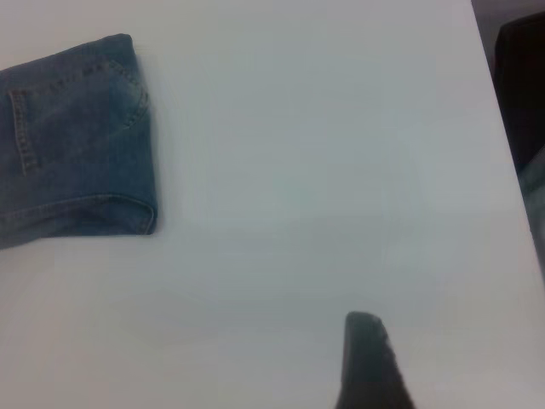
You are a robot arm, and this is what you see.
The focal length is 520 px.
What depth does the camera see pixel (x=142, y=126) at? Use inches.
It's 20.7 in away.
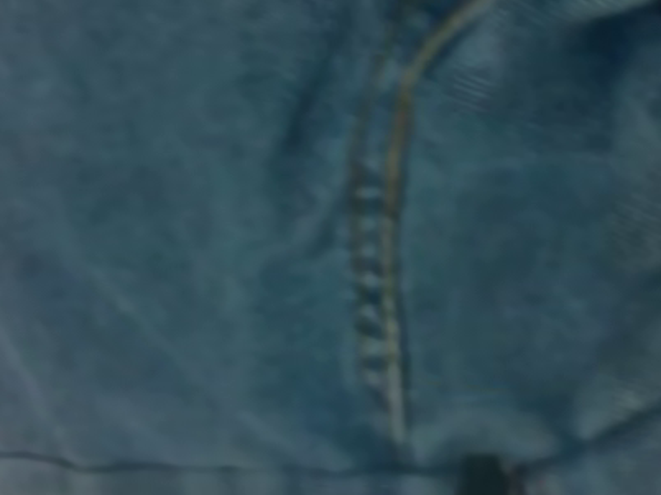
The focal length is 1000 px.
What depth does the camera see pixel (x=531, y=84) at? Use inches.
It's 5.6 in away.
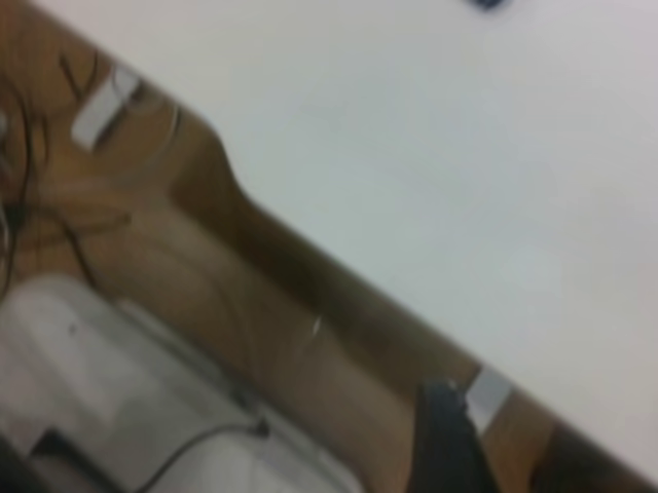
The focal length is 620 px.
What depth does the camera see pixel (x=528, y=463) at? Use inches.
It's 44.4 in away.
